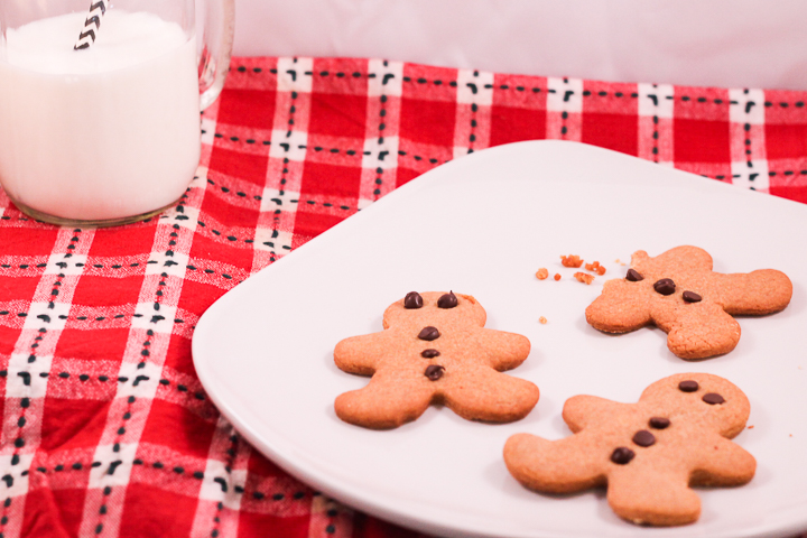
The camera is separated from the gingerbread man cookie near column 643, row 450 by 420 mm.
